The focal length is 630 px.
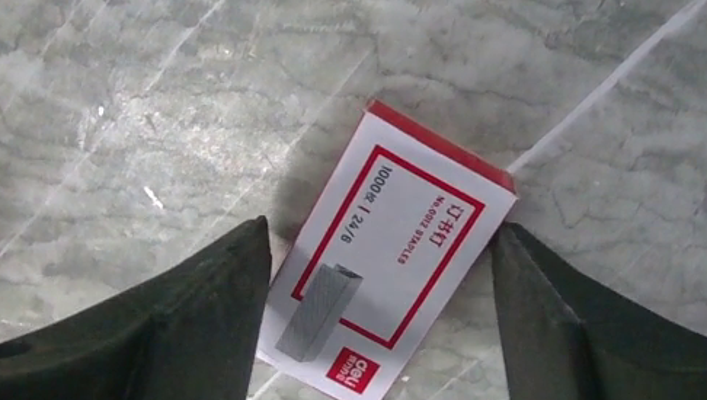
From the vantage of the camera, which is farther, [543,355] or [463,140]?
[463,140]

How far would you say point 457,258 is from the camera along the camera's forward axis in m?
0.14

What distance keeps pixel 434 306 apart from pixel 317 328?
0.092 ft

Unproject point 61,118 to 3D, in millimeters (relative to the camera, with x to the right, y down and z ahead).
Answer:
(-72, -20, 161)

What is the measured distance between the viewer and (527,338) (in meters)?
0.10

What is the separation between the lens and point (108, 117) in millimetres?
159

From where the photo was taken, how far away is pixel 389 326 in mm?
150

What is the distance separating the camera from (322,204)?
0.463ft

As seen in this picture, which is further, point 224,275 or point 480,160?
point 480,160

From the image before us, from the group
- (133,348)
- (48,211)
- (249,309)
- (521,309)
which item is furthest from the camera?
(48,211)

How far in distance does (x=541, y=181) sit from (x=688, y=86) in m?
0.04

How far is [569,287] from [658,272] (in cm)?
6.6

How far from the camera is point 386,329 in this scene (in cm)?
15.0

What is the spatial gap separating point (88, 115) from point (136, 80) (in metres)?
0.02

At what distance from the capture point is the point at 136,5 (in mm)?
147

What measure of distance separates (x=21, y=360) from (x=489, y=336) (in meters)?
0.12

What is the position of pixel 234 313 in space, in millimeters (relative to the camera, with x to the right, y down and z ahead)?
(-22, 21, 122)

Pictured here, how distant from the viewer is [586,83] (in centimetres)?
13.5

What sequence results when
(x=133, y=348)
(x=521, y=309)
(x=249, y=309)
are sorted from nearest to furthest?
1. (x=133, y=348)
2. (x=521, y=309)
3. (x=249, y=309)

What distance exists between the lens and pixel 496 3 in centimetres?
13.3

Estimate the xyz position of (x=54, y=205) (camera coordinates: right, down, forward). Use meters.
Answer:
(-0.077, 0.001, 0.170)

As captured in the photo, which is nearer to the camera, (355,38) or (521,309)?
(521,309)

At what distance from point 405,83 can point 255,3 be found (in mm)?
38
